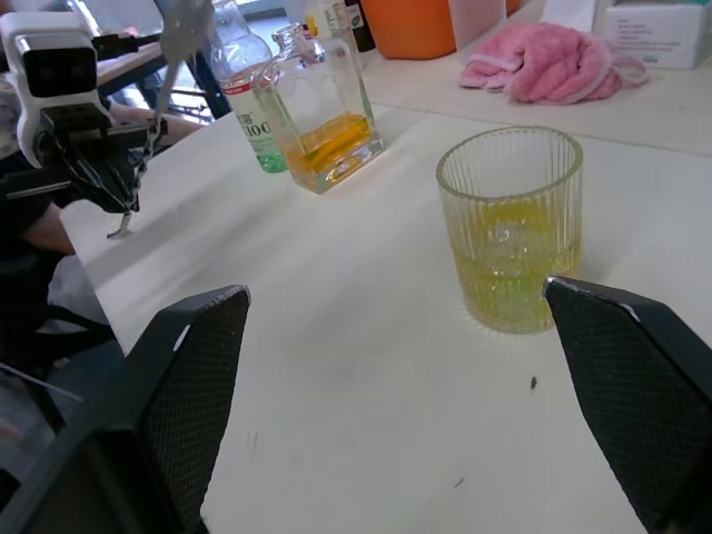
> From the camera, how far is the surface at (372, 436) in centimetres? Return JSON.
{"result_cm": 22.5}
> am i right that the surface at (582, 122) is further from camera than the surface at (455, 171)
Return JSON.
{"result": true}
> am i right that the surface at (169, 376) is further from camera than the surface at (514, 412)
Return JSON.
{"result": false}
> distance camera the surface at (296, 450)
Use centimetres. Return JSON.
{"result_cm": 23.2}
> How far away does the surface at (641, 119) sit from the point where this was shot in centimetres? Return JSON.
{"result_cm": 35.9}
